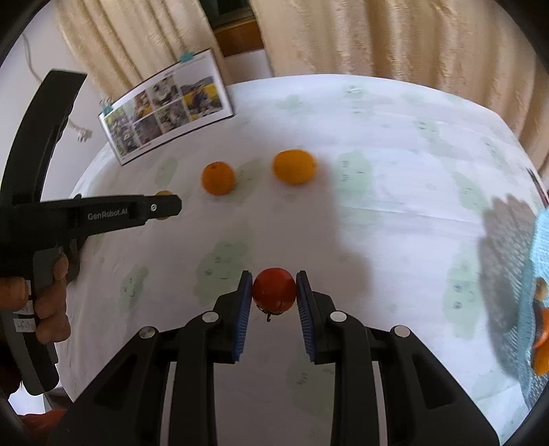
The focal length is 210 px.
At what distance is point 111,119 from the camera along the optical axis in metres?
0.312

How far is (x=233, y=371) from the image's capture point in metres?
0.135

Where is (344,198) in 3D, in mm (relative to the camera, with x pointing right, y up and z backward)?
(69, 25, -195)

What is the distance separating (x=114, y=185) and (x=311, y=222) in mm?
407

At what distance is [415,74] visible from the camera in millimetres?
403

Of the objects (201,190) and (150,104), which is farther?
(150,104)

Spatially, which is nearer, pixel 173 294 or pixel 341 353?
pixel 341 353

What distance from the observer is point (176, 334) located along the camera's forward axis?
0.069 m

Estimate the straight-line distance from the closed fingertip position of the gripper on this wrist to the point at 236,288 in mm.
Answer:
58

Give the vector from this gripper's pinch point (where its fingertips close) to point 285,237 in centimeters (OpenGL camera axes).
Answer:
(1.0, 2.5, -5.9)

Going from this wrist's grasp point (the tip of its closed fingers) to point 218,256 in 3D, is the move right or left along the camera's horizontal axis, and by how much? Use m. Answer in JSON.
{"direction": "left", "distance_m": 0.053}

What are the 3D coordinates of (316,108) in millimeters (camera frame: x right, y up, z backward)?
(70, 184, -293)

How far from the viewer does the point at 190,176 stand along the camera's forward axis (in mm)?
275

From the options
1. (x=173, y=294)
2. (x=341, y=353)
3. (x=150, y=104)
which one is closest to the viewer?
(x=341, y=353)

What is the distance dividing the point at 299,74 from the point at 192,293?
65.1 cm

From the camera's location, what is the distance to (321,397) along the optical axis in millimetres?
111

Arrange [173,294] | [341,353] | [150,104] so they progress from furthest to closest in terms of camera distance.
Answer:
[150,104] → [173,294] → [341,353]

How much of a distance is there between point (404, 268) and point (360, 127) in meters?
0.197

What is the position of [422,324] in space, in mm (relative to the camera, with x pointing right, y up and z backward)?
(114, -76, -117)

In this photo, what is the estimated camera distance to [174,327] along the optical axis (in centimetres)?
16.5

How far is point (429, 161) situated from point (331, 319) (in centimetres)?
23.2

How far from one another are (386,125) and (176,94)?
359 millimetres

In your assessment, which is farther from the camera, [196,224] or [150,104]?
[150,104]

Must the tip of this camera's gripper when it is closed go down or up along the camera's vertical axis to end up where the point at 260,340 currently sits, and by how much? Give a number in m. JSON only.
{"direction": "down", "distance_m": 0.053}

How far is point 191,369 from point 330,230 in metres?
0.157

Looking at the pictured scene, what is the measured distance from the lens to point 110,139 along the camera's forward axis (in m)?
0.342

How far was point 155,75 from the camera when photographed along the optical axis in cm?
27.4
